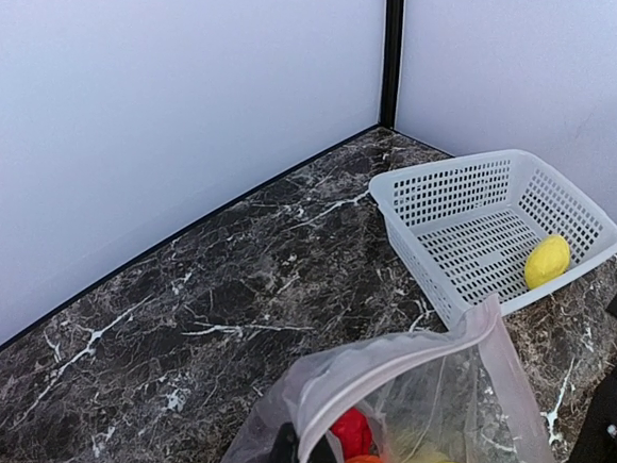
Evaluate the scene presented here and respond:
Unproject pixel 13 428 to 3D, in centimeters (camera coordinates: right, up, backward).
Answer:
(-38.3, -25.5, -31.5)

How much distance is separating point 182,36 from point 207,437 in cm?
52.4

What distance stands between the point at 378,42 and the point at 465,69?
209mm

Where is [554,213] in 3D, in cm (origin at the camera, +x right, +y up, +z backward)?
(42.2, 3.4, -52.8)

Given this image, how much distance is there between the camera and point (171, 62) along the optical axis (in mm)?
465

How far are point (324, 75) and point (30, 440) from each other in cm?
79.3

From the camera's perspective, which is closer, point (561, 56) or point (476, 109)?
point (561, 56)

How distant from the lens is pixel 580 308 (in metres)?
0.443

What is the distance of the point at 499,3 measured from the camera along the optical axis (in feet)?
1.833

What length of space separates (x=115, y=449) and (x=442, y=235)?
547 mm

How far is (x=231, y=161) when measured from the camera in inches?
24.87

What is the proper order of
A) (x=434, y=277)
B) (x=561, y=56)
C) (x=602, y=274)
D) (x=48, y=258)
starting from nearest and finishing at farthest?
(x=434, y=277) < (x=48, y=258) < (x=602, y=274) < (x=561, y=56)

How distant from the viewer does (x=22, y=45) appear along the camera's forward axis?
0.993ft

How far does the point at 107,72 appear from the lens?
1.328ft

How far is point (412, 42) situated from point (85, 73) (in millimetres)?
695

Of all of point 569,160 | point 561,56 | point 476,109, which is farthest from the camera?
point 476,109

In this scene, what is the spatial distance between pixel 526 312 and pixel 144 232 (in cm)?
60.3

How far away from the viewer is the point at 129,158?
48.7cm

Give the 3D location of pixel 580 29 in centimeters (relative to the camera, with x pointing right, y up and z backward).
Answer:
(49.7, 36.9, -46.6)

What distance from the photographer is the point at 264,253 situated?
54.7 cm

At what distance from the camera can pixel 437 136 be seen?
2.764 ft

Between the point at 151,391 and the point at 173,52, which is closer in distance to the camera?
the point at 151,391
